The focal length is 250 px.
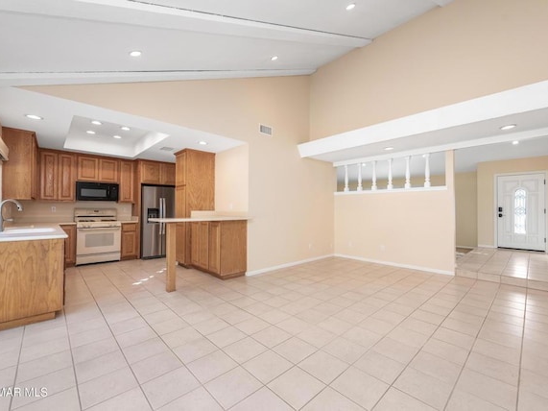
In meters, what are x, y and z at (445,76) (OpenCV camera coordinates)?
(2.80, -2.09, 3.85)

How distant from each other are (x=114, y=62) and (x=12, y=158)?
2904 millimetres

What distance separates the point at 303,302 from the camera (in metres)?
3.21

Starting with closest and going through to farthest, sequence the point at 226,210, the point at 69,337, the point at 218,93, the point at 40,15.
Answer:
the point at 40,15, the point at 69,337, the point at 218,93, the point at 226,210

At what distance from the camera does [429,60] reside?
13.3 feet

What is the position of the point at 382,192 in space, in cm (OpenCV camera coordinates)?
(243, -29, 536)

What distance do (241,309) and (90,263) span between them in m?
4.46

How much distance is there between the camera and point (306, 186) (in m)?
5.64

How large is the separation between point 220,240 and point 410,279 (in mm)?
3348

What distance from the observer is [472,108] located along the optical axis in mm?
3217

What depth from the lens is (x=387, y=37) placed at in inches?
181

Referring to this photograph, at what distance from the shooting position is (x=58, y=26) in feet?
6.41

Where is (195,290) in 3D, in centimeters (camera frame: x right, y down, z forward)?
(-118, 129, 382)

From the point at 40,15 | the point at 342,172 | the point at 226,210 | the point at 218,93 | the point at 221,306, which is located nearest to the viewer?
the point at 40,15

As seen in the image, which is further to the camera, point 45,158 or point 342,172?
point 342,172

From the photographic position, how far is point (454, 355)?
1.99 meters

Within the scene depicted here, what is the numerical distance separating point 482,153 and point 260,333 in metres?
6.68

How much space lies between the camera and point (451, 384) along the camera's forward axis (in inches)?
65.5

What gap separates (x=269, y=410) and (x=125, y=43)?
3195 mm

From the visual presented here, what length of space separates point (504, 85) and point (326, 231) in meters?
4.10

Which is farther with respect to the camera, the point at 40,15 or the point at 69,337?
the point at 69,337

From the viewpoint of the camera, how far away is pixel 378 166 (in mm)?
7319

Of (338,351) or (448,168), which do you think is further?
(448,168)
